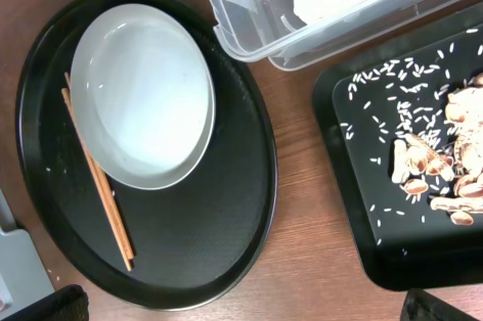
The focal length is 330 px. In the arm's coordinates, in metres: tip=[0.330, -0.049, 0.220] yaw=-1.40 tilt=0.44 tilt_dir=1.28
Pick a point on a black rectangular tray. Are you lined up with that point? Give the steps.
Black rectangular tray: at (433, 254)
Where the gripper would land: (337, 173)
Error right in the picture ≈ 0.082 m
Error up in the picture ≈ -0.068 m
Picture right, in the arm's axes = (cos(yaw), sin(yaw)) = (cos(-1.40), sin(-1.40)) = (0.170, -0.985)
Picture up, in the arm's axes = (-sin(yaw), cos(yaw)) = (0.985, 0.170)
Move = error right × picture right + error up × picture up = 0.082 × (0.170, -0.985) + (-0.068) × (0.985, 0.170) = (-0.053, -0.092) m
Target = tip + move = (0.330, -0.049) + (-0.053, -0.092) = (0.277, -0.141) m
Length of the move = √((-0.053)² + (-0.092)²) = 0.106 m
Lined up (within 0.02 m)? 0.106 ≥ 0.02, so no
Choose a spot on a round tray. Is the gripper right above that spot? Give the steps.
Round tray: at (196, 223)
Where the gripper would land: (337, 173)
Error right in the picture ≈ -0.153 m
Error up in the picture ≈ -0.076 m
Picture right, in the arm's axes = (cos(yaw), sin(yaw)) = (cos(-1.40), sin(-1.40)) = (0.170, -0.985)
Picture up, in the arm's axes = (-sin(yaw), cos(yaw)) = (0.985, 0.170)
Move = error right × picture right + error up × picture up = -0.153 × (0.170, -0.985) + (-0.076) × (0.985, 0.170) = (-0.101, 0.138) m
Target = tip + move = (0.330, -0.049) + (-0.101, 0.138) = (0.229, 0.089) m
Length of the move = √((-0.101)² + 0.138²) = 0.171 m
Lined up (within 0.02 m)? 0.171 ≥ 0.02, so no
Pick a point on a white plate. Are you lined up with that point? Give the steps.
White plate: at (141, 88)
Where the gripper would land: (337, 173)
Error right in the picture ≈ -0.216 m
Error up in the picture ≈ 0.071 m
Picture right, in the arm's axes = (cos(yaw), sin(yaw)) = (cos(-1.40), sin(-1.40)) = (0.170, -0.985)
Picture up, in the arm's axes = (-sin(yaw), cos(yaw)) = (0.985, 0.170)
Move = error right × picture right + error up × picture up = -0.216 × (0.170, -0.985) + 0.071 × (0.985, 0.170) = (0.033, 0.225) m
Target = tip + move = (0.330, -0.049) + (0.033, 0.225) = (0.363, 0.176) m
Length of the move = √(0.033² + 0.225²) = 0.227 m
Lined up (within 0.02 m)? 0.227 ≥ 0.02, so no
